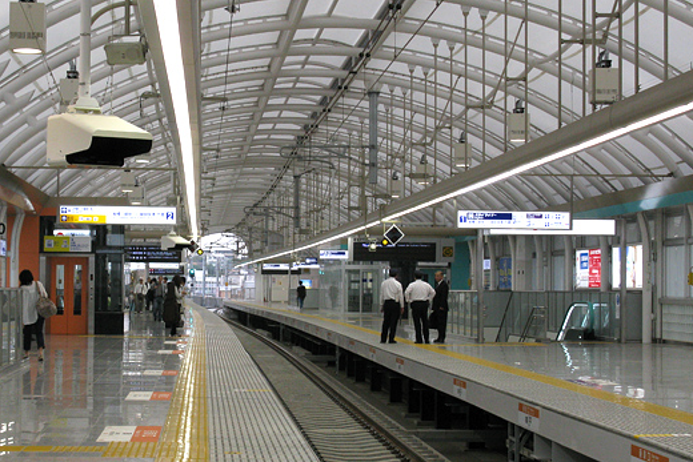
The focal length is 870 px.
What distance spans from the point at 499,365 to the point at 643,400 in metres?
3.38

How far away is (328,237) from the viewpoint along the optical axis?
1117 inches

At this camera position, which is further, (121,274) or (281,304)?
(281,304)

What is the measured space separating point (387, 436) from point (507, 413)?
350cm

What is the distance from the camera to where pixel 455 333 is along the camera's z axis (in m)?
20.7

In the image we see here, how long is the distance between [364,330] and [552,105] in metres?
7.90

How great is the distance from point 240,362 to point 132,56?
844cm

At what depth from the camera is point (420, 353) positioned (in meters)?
13.9

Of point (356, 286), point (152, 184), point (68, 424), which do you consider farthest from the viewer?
point (152, 184)

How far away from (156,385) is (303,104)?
18517mm

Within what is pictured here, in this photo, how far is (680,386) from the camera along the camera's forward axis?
1039 cm

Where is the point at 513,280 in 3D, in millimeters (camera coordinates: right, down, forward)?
(6291, 1859, 33047)

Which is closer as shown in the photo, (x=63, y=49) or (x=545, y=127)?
(x=63, y=49)

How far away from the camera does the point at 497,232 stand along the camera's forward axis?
18.3 m

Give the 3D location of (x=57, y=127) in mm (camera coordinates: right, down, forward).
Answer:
(-1900, -685, 5724)

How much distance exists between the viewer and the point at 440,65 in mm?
22661

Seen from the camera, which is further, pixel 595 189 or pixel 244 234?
pixel 244 234

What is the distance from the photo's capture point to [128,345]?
63.3 ft

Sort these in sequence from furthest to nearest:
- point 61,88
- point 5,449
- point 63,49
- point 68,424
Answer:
point 63,49
point 61,88
point 68,424
point 5,449

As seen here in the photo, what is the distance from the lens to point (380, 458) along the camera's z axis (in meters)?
10.6

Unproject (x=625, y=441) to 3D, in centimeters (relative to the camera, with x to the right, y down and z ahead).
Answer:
(197, 149, 621)

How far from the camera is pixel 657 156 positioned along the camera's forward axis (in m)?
23.2

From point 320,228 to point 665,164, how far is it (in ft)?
58.7
